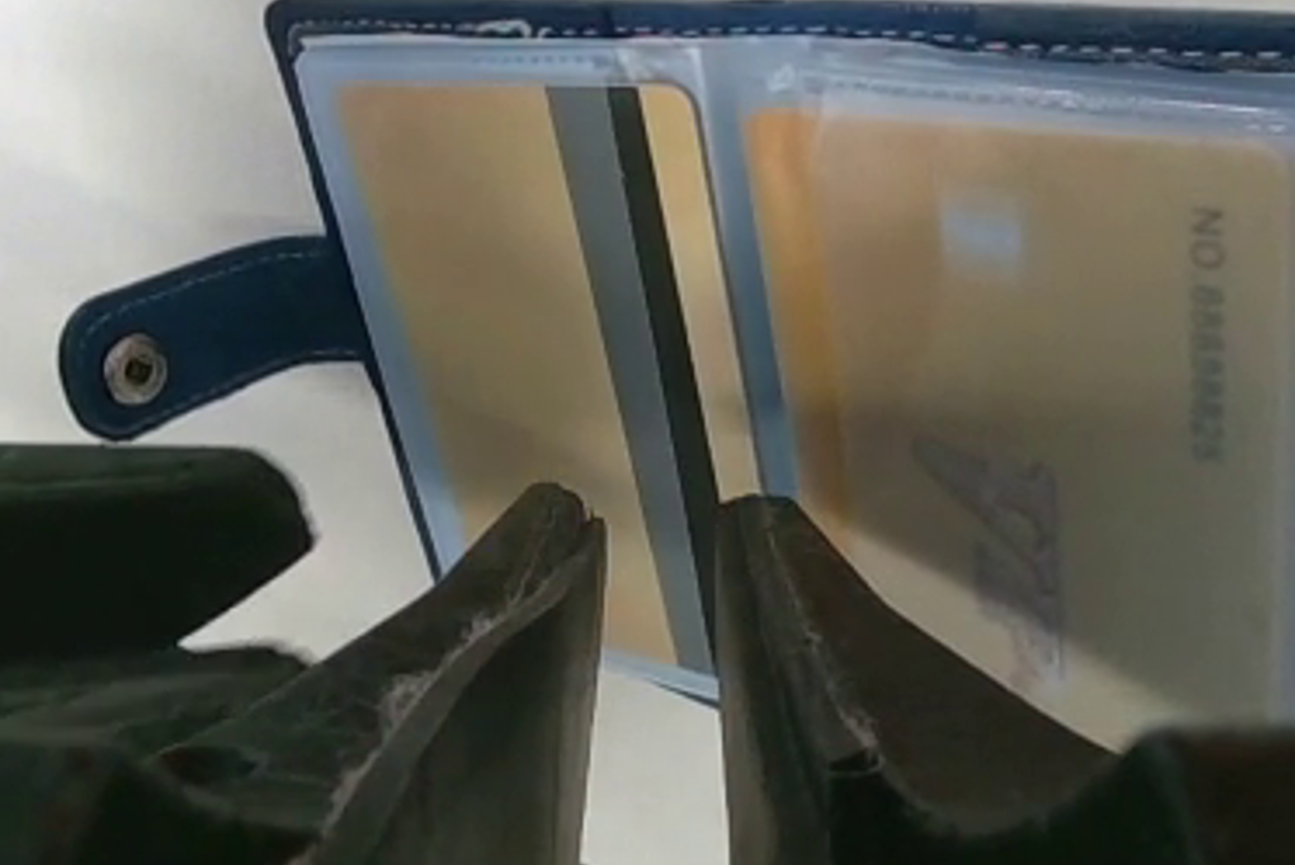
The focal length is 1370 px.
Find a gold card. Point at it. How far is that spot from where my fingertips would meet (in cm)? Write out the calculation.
Where the fingertips would meet: at (655, 519), depth ~ 14.9 cm
Gold card: at (1029, 321), depth ~ 13.2 cm
Ahead = object depth - fingertip depth = 13.2 - 14.9 = -1.7 cm
Right of the fingertips ~ 3.6 cm
Down from the fingertips ~ -2.1 cm
Straight-line distance = sqrt(ahead**2 + right**2 + down**2) = sqrt((-1.7)**2 + 3.6**2 + (-2.1)**2) = 4.5 cm
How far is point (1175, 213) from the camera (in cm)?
11.9
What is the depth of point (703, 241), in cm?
15.3
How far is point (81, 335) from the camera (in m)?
0.185
